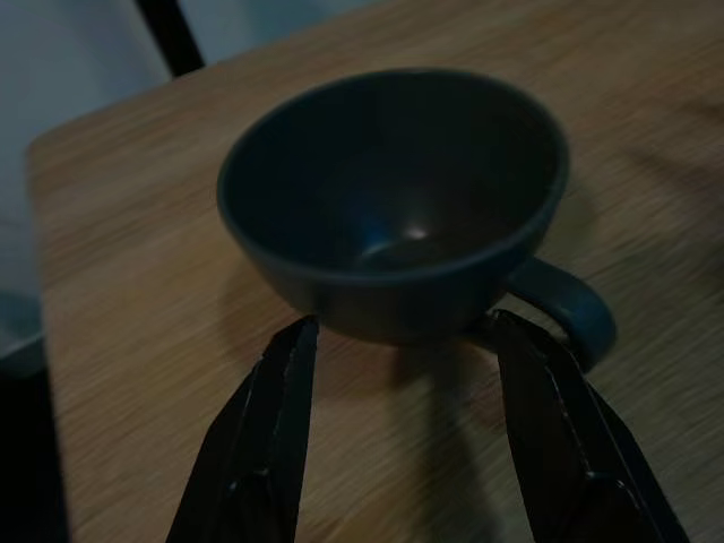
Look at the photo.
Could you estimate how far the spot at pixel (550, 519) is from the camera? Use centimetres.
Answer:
7.2 centimetres
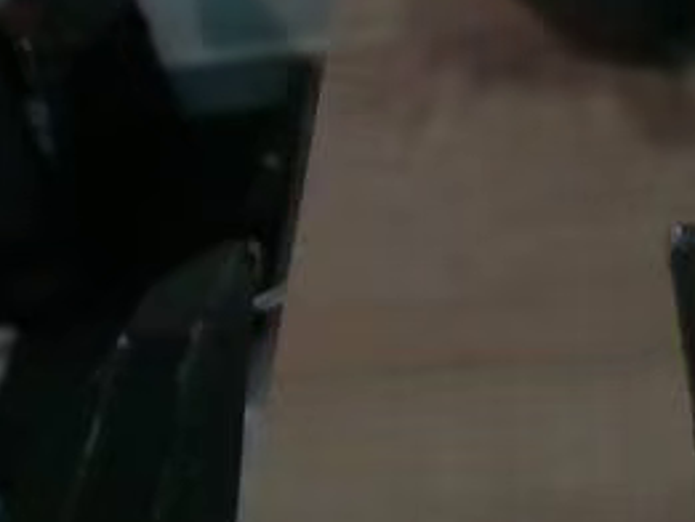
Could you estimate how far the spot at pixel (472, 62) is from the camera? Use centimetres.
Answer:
29.9 centimetres
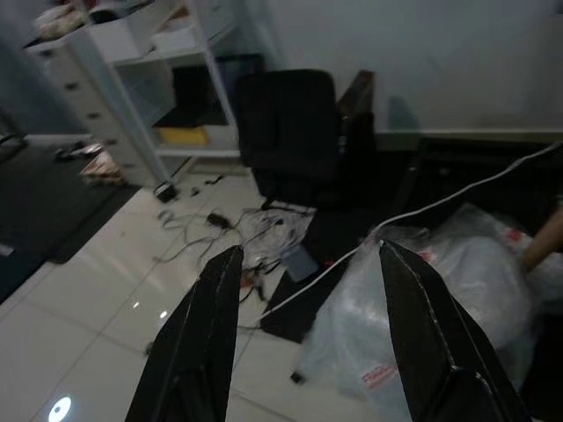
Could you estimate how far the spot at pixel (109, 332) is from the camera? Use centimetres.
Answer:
113.9 centimetres
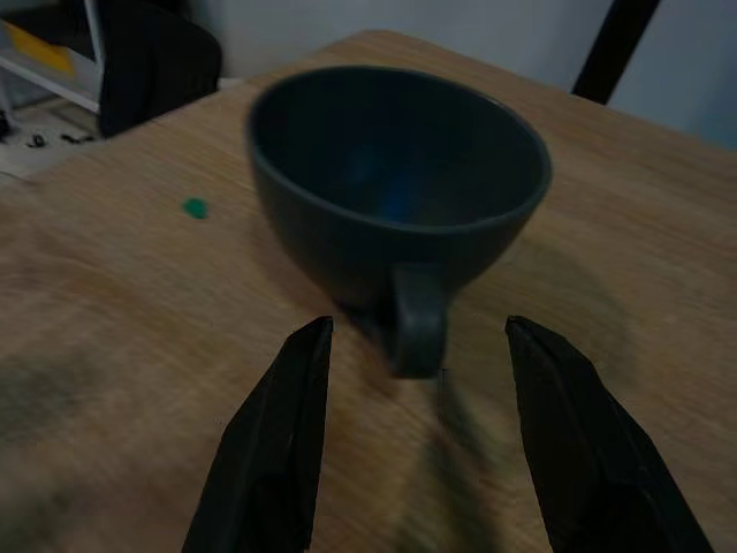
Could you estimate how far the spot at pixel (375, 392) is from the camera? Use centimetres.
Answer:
14.9 centimetres
